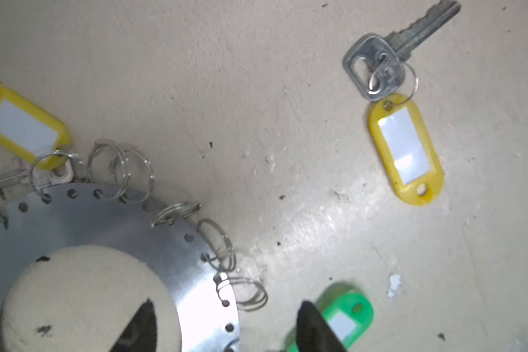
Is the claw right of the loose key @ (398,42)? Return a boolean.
False
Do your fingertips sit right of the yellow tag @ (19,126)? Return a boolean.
True
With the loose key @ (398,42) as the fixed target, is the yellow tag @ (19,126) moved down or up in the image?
Up.
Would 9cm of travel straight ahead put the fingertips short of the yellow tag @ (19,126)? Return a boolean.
False
